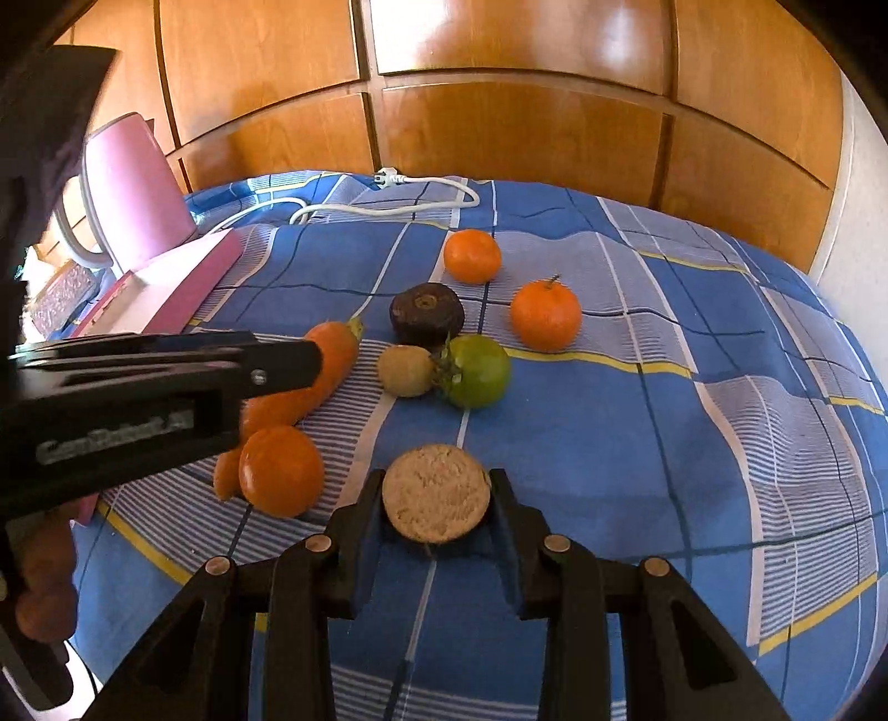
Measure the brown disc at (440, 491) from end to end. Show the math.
Real size ≈ 3.2 cm
Edges: (386, 512), (485, 474)
Size in pixels = √((485 - 386)² + (512 - 474)²) = 106 px
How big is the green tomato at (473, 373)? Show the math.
Real size ≈ 3.0 cm
Edges: (473, 335), (473, 407)
Size in pixels = 407 - 335 = 72 px
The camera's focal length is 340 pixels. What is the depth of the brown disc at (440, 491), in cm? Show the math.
Distance from the camera = focal length × real size / size in pixels = 340 × 3.2 / 106 = 10.3 cm
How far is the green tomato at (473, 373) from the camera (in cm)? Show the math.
Distance from the camera = focal length × real size / size in pixels = 340 × 3.0 / 72 = 14.2 cm
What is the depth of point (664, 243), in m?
0.264
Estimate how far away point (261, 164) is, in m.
0.388
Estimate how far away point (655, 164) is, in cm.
30.3
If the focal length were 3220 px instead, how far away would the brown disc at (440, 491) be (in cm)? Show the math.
Distance from the camera = focal length × real size / size in pixels = 3220 × 3.2 / 106 = 97.2 cm
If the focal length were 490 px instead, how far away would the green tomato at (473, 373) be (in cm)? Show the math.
Distance from the camera = focal length × real size / size in pixels = 490 × 3.0 / 72 = 20.4 cm
